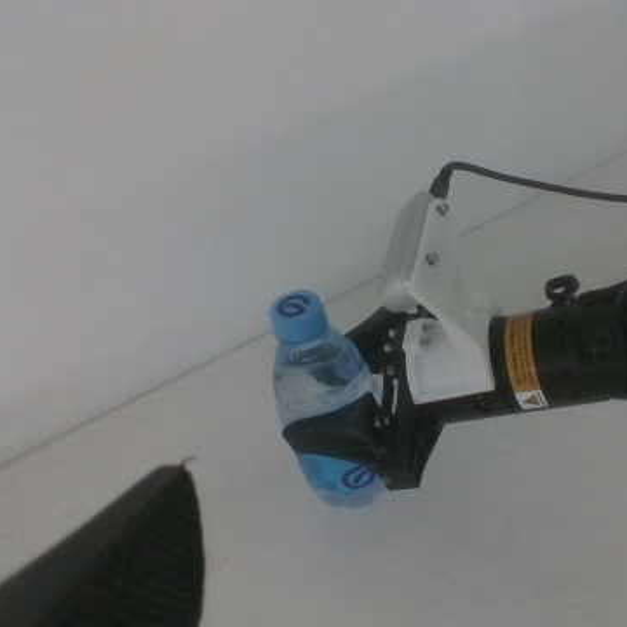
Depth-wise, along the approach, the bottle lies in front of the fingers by twelve inches.
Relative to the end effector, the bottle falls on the left.
